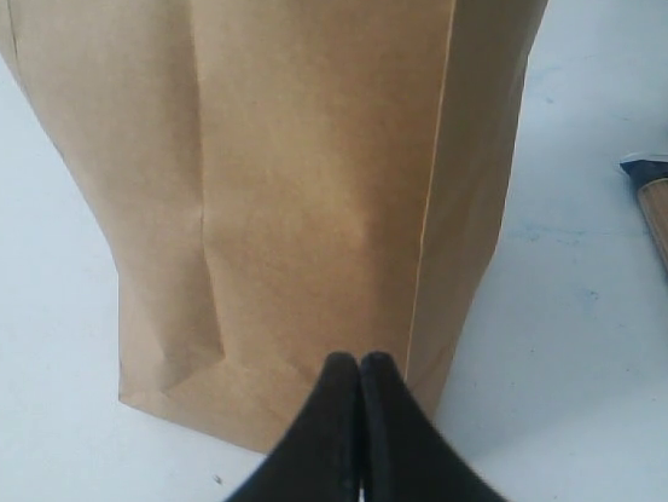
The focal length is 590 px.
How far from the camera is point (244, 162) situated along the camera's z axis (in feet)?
0.654

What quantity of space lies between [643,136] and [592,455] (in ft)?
1.215

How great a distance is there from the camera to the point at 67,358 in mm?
327

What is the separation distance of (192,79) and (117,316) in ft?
0.659

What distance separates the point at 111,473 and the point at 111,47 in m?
0.186

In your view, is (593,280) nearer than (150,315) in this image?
No

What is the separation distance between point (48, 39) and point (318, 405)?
0.575 ft

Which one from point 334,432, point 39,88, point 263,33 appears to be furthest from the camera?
point 39,88

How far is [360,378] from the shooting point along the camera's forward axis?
104mm

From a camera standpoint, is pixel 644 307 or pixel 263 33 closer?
pixel 263 33

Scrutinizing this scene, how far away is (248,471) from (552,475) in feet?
0.455

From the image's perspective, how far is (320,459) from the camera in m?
0.079

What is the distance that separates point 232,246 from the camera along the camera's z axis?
0.218 meters

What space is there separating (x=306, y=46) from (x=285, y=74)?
0.44 inches

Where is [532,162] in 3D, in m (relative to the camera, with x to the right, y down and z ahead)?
(0.168, -0.075, 0.499)

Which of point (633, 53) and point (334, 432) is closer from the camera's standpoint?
point (334, 432)

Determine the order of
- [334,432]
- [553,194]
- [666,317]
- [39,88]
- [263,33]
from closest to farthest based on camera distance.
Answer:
[334,432]
[263,33]
[39,88]
[666,317]
[553,194]

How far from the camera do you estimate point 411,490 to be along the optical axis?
0.072m

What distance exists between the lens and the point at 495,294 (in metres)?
0.374

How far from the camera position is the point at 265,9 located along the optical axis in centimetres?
17.2

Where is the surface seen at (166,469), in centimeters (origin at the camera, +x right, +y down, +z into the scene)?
(-7.6, 9.9, 27.7)

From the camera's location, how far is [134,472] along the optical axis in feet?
0.904

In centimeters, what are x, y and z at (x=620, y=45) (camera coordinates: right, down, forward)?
(34.7, -24.9, 71.5)
